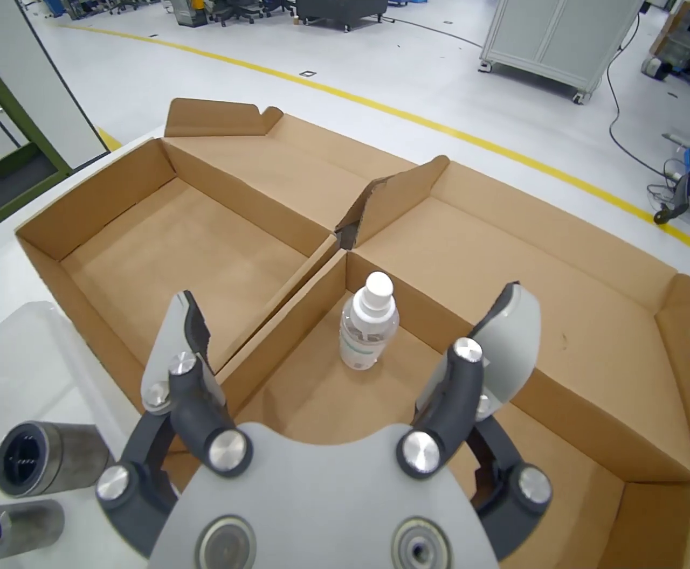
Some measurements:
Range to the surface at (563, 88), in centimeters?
about 208.6 cm
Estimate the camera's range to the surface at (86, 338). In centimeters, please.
about 20.9 cm
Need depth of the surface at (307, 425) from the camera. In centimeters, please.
about 22.6 cm
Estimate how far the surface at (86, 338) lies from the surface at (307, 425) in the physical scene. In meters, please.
about 0.203 m
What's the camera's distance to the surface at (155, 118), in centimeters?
about 175.3 cm
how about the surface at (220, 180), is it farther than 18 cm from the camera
yes
